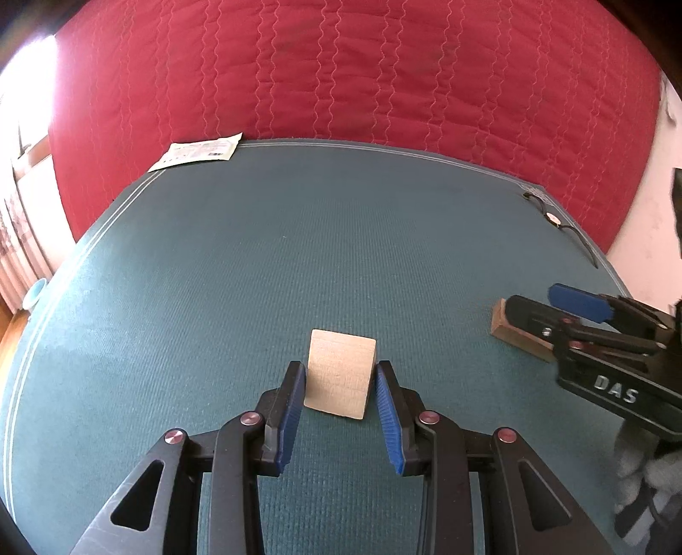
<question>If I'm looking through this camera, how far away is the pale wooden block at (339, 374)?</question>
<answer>11.3 centimetres</answer>
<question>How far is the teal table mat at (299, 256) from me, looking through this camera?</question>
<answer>19.2 centimetres</answer>
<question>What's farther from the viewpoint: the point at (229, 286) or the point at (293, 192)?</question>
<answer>the point at (293, 192)</answer>
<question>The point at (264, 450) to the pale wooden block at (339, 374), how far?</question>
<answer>5.3 centimetres</answer>
